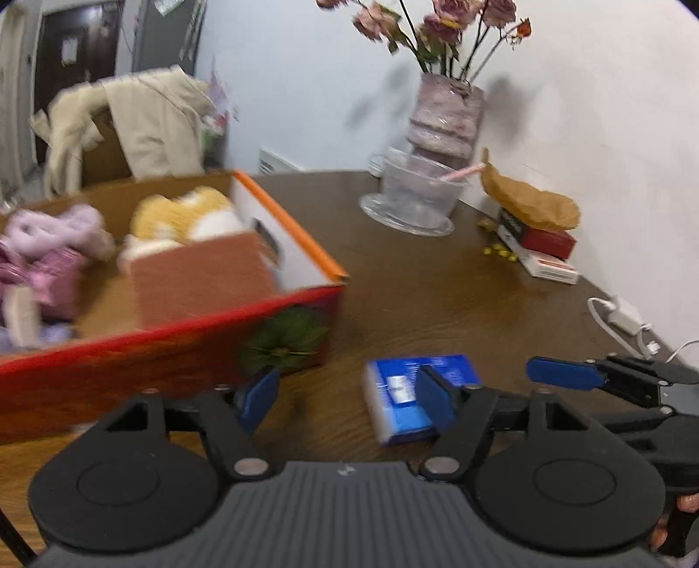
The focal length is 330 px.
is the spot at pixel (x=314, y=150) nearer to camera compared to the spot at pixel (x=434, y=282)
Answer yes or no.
No
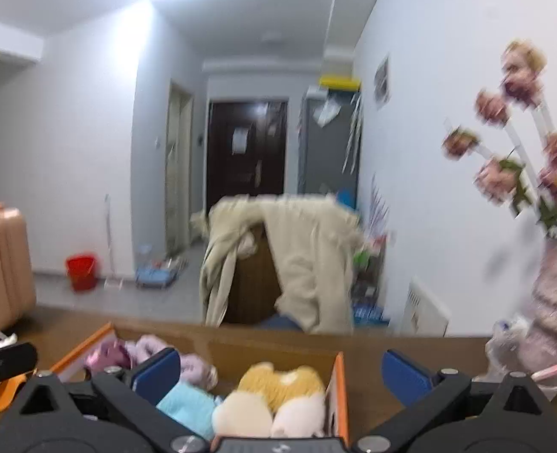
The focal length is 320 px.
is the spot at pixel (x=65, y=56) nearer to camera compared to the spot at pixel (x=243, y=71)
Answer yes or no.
Yes
